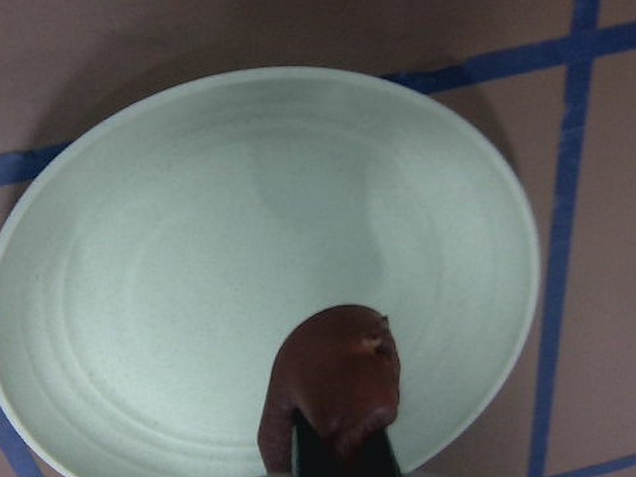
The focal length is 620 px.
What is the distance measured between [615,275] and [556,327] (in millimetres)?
36

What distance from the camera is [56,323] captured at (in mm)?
229

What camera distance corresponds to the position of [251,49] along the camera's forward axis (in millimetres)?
202

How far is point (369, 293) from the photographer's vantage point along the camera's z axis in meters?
0.256

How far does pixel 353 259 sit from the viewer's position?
247mm

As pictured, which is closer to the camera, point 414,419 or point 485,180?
point 485,180

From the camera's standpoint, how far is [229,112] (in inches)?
7.85

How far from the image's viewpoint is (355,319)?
0.162 meters

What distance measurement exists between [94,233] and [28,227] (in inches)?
0.91

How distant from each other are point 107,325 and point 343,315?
0.117 m

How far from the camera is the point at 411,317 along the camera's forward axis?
26.4 centimetres

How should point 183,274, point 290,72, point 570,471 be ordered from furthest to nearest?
point 570,471 → point 183,274 → point 290,72

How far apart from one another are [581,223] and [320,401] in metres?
0.175

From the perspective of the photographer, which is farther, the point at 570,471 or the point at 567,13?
the point at 570,471

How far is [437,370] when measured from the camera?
0.895 ft

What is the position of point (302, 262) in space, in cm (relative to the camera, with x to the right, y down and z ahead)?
(-0.6, 0.9, 24.5)

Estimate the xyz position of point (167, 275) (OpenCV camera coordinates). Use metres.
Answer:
(-0.057, 0.014, 0.232)

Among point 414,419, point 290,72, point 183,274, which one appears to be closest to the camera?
point 290,72

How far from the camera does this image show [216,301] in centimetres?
24.3

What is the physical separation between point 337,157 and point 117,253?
0.285ft

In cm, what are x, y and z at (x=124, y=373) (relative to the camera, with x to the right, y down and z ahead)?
(-7.9, 5.5, 25.2)

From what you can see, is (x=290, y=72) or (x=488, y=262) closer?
(x=290, y=72)

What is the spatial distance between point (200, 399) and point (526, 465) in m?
0.201
